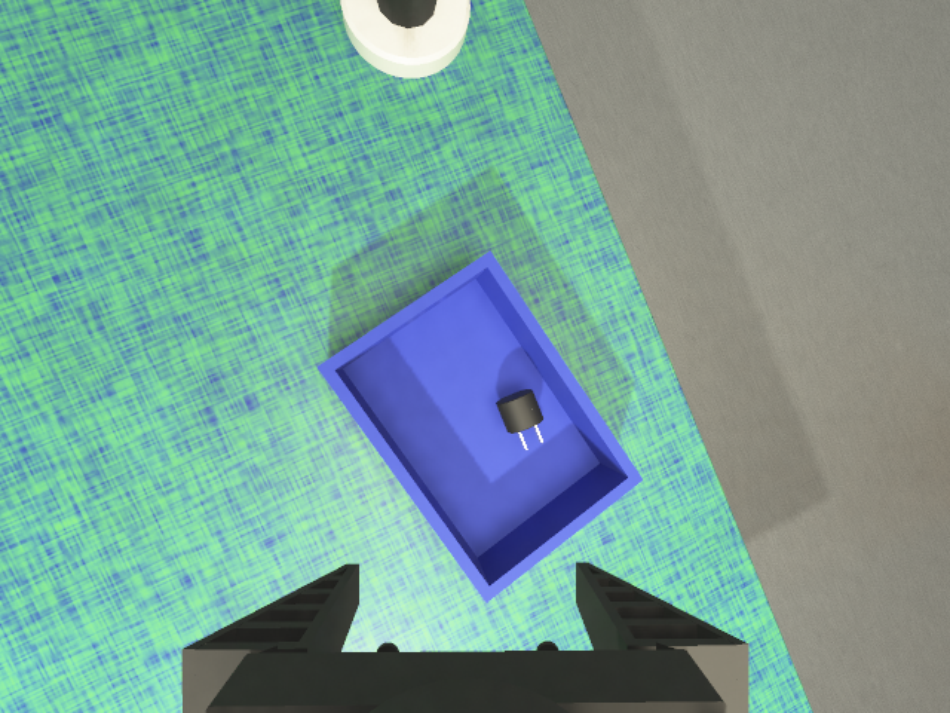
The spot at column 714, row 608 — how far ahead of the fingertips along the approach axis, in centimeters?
23.2 centimeters.
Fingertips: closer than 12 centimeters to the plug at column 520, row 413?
No.
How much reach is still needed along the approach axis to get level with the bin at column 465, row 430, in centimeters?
20.3 centimeters.
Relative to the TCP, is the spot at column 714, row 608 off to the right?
Yes.
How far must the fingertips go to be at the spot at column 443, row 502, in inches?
8.0 inches.
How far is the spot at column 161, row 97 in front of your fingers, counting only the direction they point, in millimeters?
181 millimeters.
